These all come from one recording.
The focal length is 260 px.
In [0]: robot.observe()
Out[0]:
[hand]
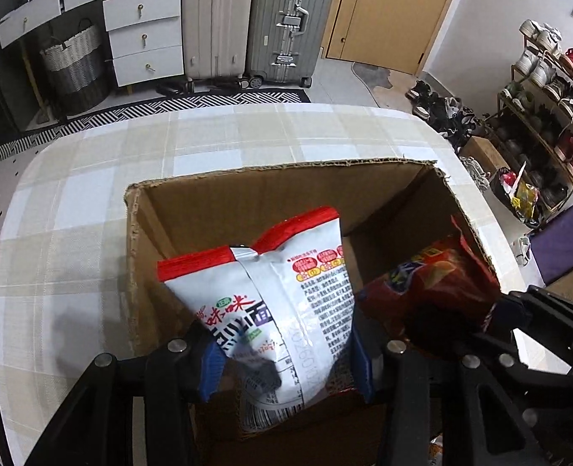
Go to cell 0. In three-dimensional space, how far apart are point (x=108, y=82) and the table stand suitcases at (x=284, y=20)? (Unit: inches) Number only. 43.1
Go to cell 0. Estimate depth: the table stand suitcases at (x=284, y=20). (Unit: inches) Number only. 38.9
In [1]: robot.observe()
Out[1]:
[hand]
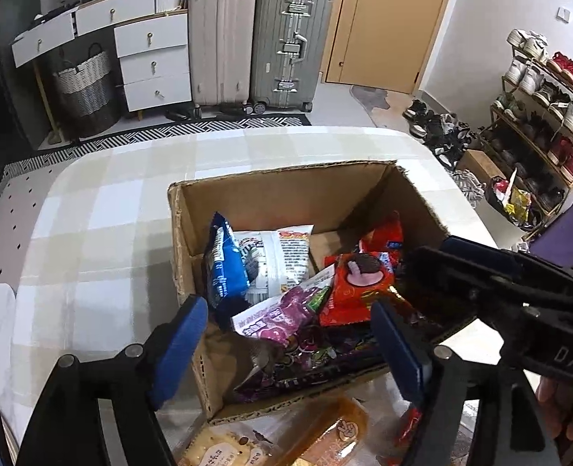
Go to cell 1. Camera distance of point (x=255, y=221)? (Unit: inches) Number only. 9.8
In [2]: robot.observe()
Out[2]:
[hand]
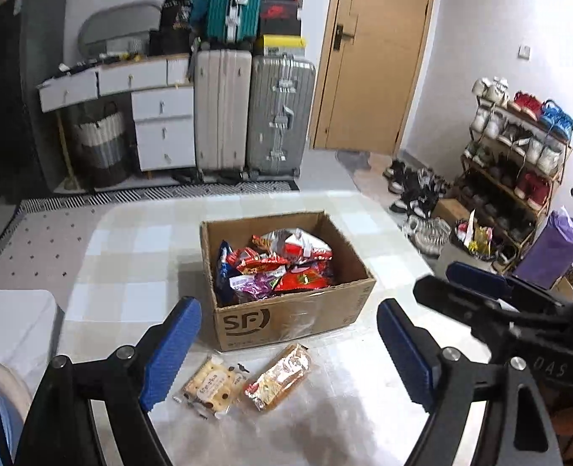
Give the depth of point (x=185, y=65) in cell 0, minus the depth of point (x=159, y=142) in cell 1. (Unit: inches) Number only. 27.7
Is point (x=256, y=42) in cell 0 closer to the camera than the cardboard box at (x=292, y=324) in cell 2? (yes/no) No.
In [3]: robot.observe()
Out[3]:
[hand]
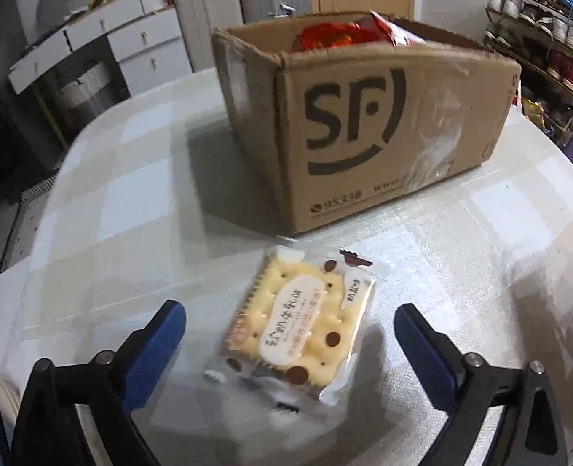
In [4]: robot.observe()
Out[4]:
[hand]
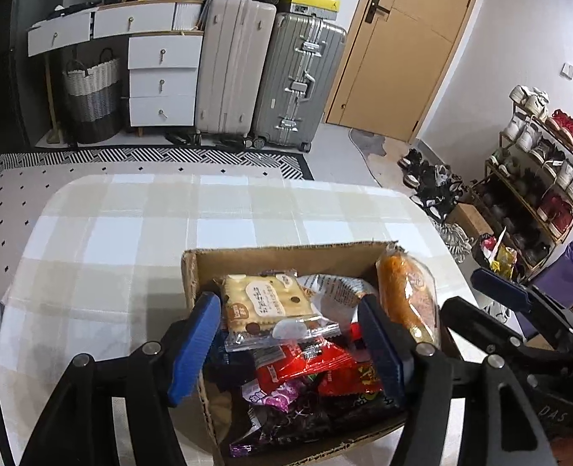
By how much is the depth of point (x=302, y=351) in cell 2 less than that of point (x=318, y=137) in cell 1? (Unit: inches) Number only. 3.9
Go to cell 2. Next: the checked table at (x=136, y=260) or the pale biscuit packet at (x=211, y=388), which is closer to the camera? pale biscuit packet
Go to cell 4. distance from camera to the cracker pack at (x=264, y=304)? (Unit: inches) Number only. 7.2
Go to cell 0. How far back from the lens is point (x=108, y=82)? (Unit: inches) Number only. 43.5
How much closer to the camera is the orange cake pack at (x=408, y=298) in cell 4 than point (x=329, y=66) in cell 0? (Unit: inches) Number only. 57.8
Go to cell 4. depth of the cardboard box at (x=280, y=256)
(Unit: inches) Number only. 9.6
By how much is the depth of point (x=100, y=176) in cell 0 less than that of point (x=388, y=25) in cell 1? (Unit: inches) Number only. 52.6
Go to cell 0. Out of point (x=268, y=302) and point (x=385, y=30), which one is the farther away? point (x=385, y=30)
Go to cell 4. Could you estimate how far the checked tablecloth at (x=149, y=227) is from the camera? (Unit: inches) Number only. 14.7
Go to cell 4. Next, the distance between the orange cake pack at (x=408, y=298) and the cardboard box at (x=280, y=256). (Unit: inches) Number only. 4.8
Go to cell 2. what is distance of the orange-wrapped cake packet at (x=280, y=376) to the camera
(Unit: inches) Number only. 12.6
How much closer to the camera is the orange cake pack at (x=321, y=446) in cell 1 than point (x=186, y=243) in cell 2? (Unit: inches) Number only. 15.2
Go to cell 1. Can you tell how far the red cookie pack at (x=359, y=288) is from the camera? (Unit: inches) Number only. 7.9
